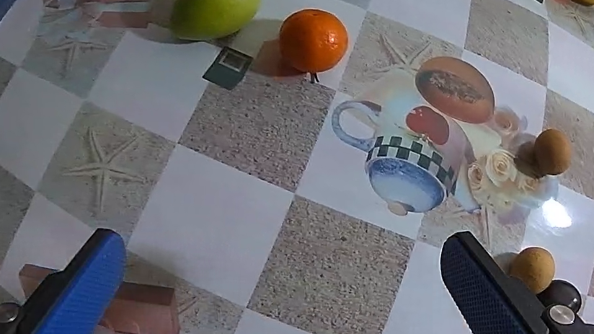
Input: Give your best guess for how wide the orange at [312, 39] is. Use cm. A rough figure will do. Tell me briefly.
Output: 4cm, roughly.
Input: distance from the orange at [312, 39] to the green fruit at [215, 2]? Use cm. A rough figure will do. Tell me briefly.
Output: 6cm or so.
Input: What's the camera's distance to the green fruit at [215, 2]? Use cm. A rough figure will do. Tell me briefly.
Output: Maybe 19cm.
